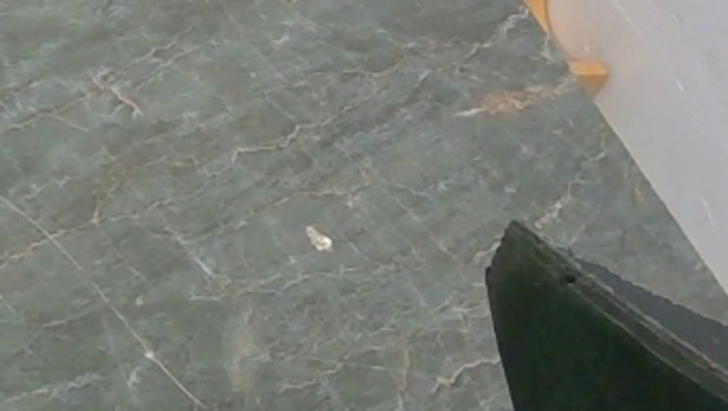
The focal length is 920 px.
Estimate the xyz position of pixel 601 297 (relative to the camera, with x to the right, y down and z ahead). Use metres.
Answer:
(0.027, 0.010, 0.113)

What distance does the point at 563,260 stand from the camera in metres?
0.125

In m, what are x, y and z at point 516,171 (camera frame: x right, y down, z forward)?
(0.055, -0.013, 0.352)

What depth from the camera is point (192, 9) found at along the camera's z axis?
343 mm

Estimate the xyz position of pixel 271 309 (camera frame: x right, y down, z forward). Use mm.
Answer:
(-28, 31, 275)

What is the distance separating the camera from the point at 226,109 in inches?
12.50

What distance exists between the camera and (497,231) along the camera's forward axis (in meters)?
0.330

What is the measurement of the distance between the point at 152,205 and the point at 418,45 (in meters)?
0.146

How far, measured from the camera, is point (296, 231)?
0.974 ft

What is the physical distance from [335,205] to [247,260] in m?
0.041

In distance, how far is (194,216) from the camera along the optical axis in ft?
0.935

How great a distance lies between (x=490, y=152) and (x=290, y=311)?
115mm

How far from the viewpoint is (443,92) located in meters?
0.365

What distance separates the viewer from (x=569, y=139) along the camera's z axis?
1.231 feet

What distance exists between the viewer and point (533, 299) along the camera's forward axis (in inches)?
5.24

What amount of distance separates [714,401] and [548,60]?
329mm

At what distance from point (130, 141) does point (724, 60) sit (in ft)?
0.811

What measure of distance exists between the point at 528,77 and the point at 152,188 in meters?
0.177
